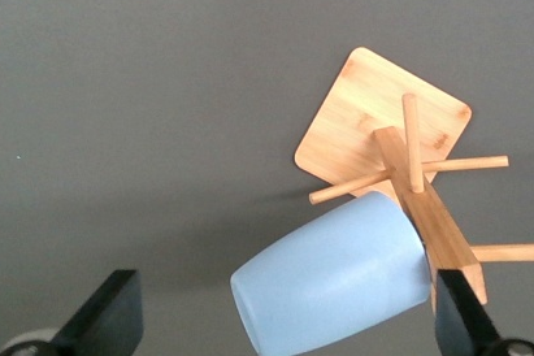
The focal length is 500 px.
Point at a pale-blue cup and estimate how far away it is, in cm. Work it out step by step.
Pixel: (352, 269)
Endpoints: (242, 318), (418, 237)
Size in the image = √((418 − 242)² + (318 − 237)²) = 194 px
Real size ≈ 11.3 cm
Distance = focal length × real size ÷ size in the image = 500 × 11.3 ÷ 194 = 29.1 cm
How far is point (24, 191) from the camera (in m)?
0.620
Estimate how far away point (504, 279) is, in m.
0.638
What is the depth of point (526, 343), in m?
0.106
